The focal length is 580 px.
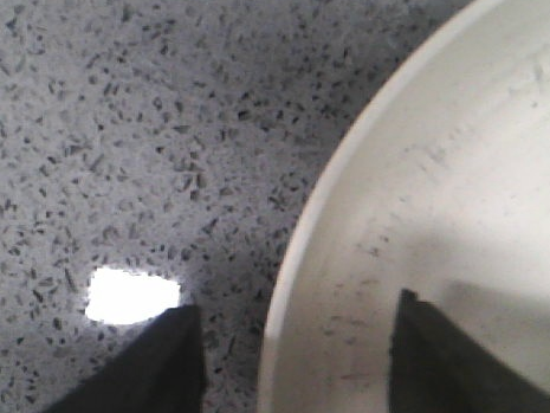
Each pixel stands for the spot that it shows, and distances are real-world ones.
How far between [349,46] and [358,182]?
0.04 meters

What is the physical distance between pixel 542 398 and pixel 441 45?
0.206 ft

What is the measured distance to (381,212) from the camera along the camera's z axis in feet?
0.41

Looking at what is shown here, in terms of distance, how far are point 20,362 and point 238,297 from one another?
5.2cm

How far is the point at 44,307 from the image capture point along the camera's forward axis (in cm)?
13.7

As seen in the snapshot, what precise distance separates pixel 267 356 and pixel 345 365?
25 mm

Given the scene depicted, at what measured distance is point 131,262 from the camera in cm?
13.6

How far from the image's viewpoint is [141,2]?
136mm

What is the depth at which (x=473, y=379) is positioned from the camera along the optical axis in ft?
0.28

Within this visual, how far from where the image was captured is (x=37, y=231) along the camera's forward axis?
137 millimetres

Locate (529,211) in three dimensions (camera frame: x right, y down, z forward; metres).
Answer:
(0.058, 0.001, 0.130)

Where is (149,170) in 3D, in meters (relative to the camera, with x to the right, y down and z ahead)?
(-0.029, -0.008, 0.136)

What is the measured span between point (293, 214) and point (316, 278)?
1.8 centimetres

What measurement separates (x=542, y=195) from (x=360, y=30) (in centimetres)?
5.6

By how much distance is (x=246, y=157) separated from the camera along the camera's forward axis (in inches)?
5.32

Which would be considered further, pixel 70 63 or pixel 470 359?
pixel 70 63

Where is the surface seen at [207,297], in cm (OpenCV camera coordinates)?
(-1.6, 2.1, 13.5)

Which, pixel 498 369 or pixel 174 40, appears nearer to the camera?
pixel 498 369

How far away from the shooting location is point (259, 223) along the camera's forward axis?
13.5cm

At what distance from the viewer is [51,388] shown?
13.7 centimetres
